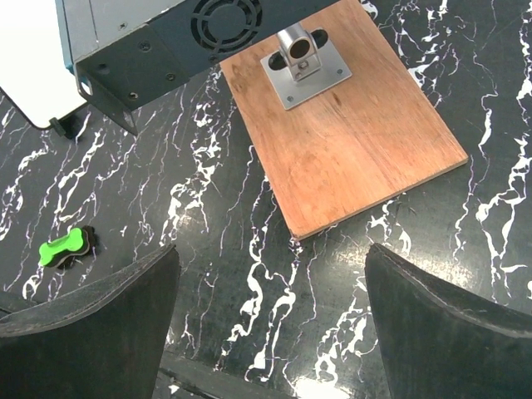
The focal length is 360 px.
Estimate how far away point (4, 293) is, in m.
0.547
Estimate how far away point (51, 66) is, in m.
0.569
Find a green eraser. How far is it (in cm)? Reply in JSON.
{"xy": [71, 245], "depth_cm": 51.2}
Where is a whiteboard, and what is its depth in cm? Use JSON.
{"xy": [2, 31], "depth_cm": 54.2}
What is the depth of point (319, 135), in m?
0.466
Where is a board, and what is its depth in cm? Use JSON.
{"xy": [362, 143], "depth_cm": 44.6}
